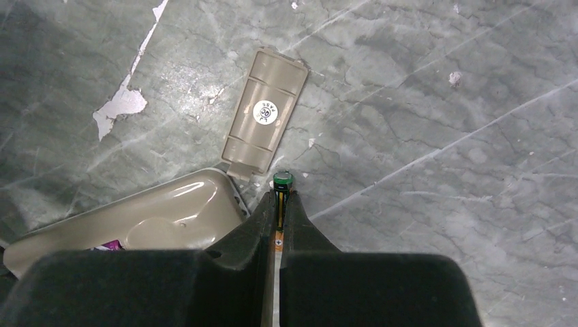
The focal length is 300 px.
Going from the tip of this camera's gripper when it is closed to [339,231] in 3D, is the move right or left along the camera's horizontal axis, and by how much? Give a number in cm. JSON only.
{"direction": "right", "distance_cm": 3.0}

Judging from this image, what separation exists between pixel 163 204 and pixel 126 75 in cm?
6.0

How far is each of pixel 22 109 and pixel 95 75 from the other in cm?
4.2

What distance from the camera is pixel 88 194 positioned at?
156 mm

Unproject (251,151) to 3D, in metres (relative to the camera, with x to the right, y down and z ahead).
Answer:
(-0.020, -0.005, 0.143)

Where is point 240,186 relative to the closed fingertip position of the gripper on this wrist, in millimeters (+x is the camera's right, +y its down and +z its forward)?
(-21, -6, 2)

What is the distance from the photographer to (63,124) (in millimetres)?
140

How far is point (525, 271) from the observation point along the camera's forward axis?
17.0 cm

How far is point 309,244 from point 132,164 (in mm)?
111

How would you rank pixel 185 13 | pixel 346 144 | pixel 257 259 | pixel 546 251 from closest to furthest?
pixel 257 259
pixel 185 13
pixel 346 144
pixel 546 251

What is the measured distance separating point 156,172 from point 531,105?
0.590ft

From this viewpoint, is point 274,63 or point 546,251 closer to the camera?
point 274,63

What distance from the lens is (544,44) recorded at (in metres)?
0.121

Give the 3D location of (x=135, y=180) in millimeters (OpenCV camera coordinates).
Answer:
(-82, 9, 152)

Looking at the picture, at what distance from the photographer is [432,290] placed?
3.0 centimetres

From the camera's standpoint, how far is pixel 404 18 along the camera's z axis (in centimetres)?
11.9

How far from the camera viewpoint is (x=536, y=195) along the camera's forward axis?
0.150 m

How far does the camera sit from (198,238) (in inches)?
5.55

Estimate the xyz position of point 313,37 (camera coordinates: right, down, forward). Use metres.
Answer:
(0.008, -0.052, 0.122)

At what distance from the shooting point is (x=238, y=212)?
0.144m

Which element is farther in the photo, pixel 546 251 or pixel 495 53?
pixel 546 251

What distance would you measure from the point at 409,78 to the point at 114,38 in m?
0.128

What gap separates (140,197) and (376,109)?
0.389 ft

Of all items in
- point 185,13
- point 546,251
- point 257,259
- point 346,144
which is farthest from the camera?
point 546,251

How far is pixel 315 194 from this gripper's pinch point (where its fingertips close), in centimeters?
1.7

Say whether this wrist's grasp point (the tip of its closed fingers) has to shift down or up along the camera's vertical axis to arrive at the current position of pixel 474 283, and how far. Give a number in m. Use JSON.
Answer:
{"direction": "down", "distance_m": 0.054}

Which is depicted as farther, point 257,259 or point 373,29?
point 373,29
